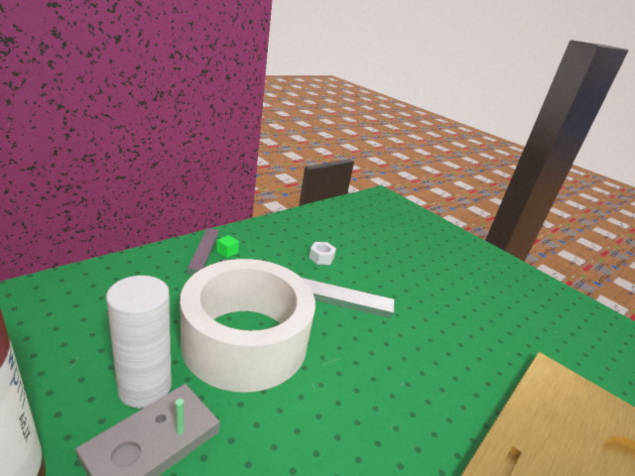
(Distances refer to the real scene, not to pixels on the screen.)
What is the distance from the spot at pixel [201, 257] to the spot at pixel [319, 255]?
about 12.6 cm
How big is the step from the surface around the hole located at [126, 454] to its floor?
about 0.4 cm
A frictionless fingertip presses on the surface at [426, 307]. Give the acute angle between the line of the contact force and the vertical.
about 0 deg
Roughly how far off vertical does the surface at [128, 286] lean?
about 90 deg
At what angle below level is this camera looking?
about 31 deg
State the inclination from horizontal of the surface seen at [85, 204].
about 90 deg
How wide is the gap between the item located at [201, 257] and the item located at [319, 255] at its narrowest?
about 10.7 cm
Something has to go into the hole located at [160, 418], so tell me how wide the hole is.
about 0.7 cm
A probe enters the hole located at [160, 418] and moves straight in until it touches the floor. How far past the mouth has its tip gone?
about 0.7 cm
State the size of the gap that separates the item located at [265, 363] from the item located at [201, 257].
about 4.6 cm
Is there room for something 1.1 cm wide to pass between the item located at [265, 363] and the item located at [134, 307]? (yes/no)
yes
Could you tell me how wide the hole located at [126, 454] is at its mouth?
about 1.7 cm
